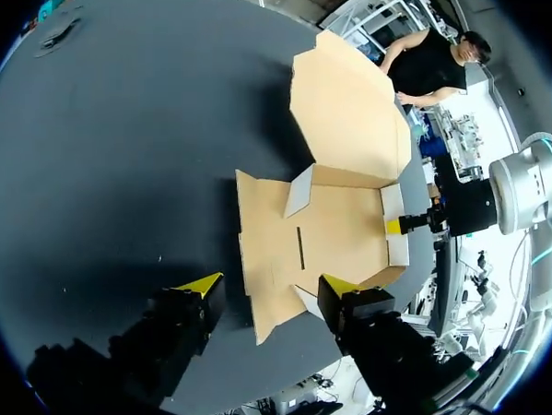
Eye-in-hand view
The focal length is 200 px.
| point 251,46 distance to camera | 21.0cm |
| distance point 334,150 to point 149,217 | 17.8cm |
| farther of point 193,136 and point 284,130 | Point 284,130 |
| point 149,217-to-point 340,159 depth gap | 6.6cm |
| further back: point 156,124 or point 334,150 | Point 334,150 |
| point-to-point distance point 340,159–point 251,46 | 21.1cm |
